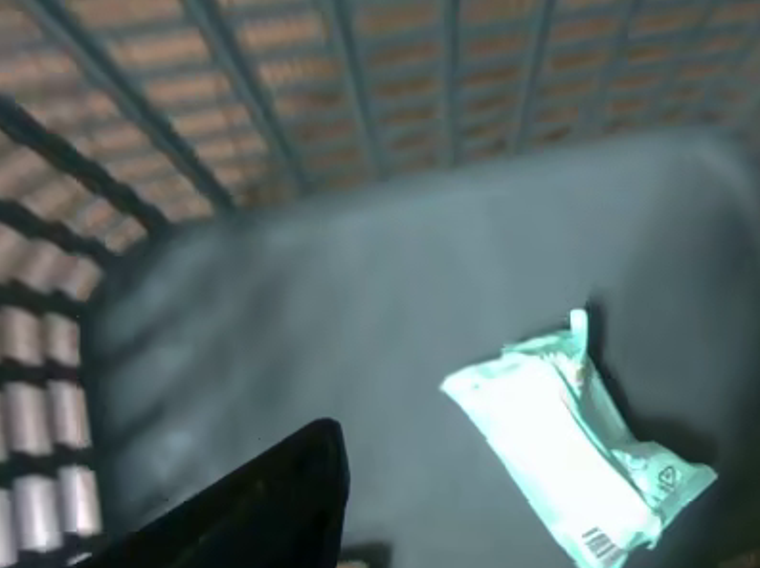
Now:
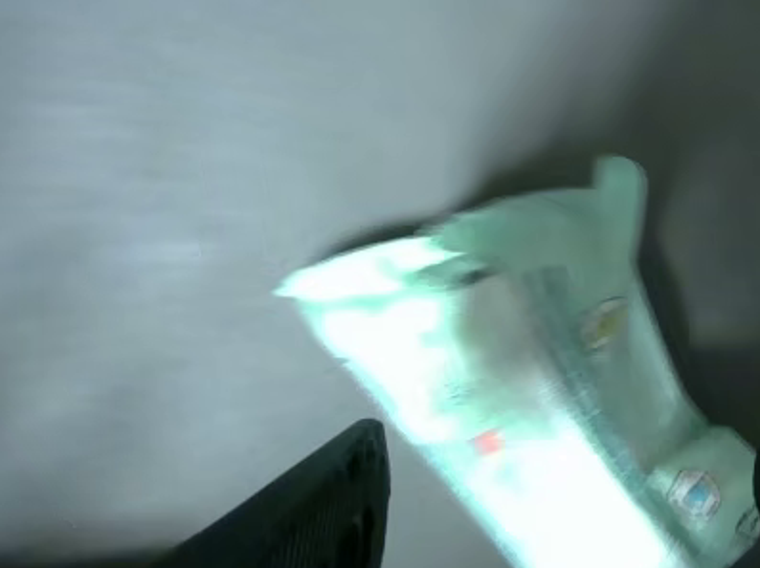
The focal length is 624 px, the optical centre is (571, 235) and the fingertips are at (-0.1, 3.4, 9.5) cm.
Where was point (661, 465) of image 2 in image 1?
[617, 448]
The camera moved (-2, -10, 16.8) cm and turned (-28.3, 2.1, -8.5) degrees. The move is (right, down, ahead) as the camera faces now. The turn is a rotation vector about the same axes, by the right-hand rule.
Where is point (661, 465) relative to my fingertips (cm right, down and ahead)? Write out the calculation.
In image 1: (617, 448)
Lens distortion: small
Corrected for the turn = (617, 448) rotated by (28.3, -2.1, 8.5) degrees = (584, 135)
Shift in y = 135 − 465 = -330 px
Pixels from centre = 135 − 235 = -100 px
Depth = (focal length × move down − pixels from centre × move ahead) ÷ shift = (624 × (-10) − (-100) × 16.8) ÷ (-330) = (-6240 − (-1680)) ÷ (-330) = -4560 ÷ (-330) = 13.8 cm
Right of the camera = (x − centre x) × depth ÷ focal length = (661 − 571) × 13.8 ÷ 624 = 2.0 cm
Down from the camera = (y − centre y) × depth ÷ focal length = (465 − 235) × 13.8 ÷ 624 = 5.1 cm
From the fingertips = (right, down, depth) − fingertips = (2.0, 5.1, 13.8) − (-0.1, 3.4, 9.5) = (2.1, 1.7, 4.3) cm
If I closed now, would that point be between the fingertips? no
